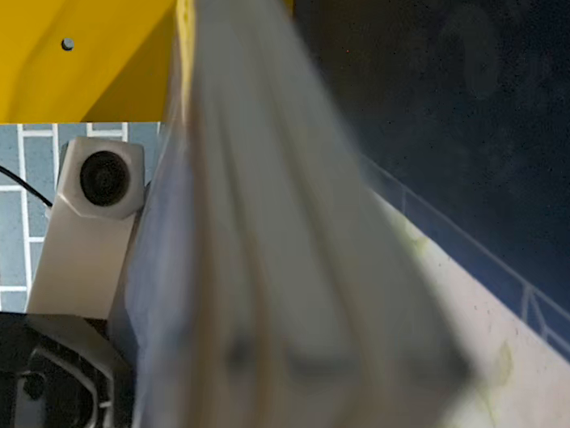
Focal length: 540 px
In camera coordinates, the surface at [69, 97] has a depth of 24 cm.
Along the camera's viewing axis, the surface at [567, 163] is 11 cm out.
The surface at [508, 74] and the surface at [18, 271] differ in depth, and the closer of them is the surface at [508, 74].
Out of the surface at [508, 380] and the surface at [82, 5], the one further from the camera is the surface at [508, 380].
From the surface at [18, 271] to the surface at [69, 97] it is 45 cm.
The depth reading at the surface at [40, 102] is 24 cm.
